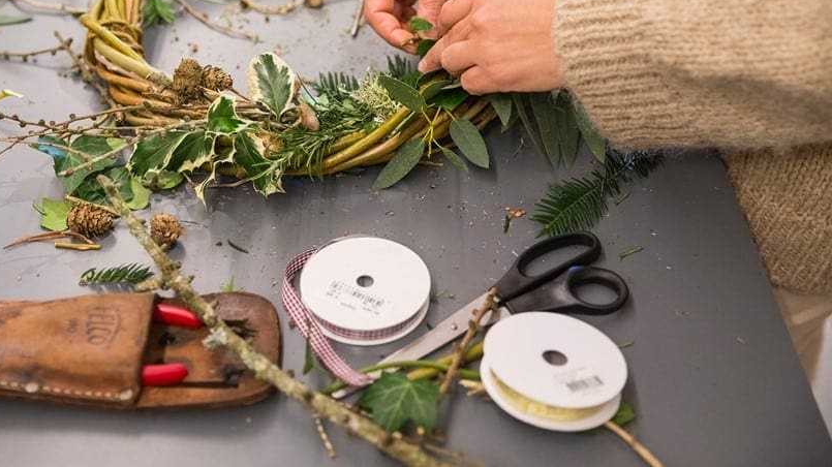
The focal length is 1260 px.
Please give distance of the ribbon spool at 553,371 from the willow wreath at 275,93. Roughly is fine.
around 26 cm

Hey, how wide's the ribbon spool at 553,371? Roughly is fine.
around 8 cm

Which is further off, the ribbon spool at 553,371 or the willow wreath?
the willow wreath

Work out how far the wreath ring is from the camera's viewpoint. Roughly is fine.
around 81 cm

